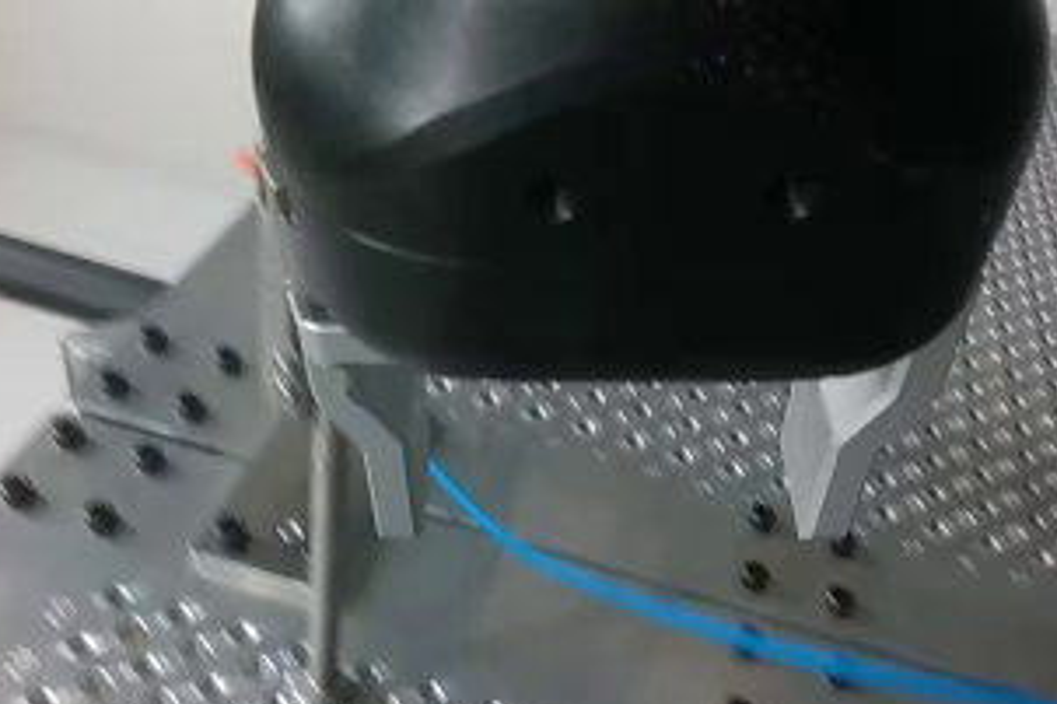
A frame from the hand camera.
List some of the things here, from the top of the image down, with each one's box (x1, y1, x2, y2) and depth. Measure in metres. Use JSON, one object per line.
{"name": "black bolt", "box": [102, 368, 133, 399], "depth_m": 0.391}
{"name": "black bolt", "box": [178, 392, 210, 424], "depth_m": 0.389}
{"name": "black bolt", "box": [52, 417, 88, 452], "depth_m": 0.374}
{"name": "black bolt", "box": [133, 441, 168, 476], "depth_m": 0.371}
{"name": "black bolt", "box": [0, 473, 38, 511], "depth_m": 0.347}
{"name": "black bolt", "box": [84, 501, 122, 536], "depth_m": 0.344}
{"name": "black bolt", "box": [214, 515, 252, 557], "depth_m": 0.341}
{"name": "black bolt", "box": [738, 560, 774, 592], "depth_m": 0.370}
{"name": "black bolt", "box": [826, 585, 858, 620], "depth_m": 0.369}

